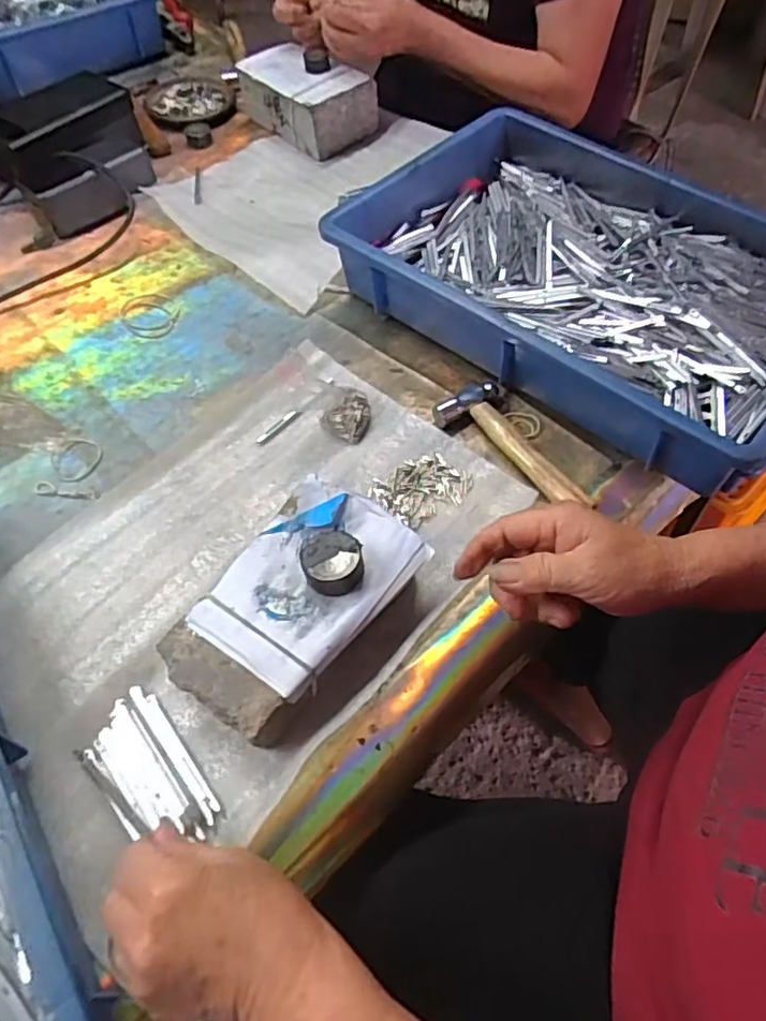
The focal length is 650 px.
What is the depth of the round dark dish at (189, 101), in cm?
85.5
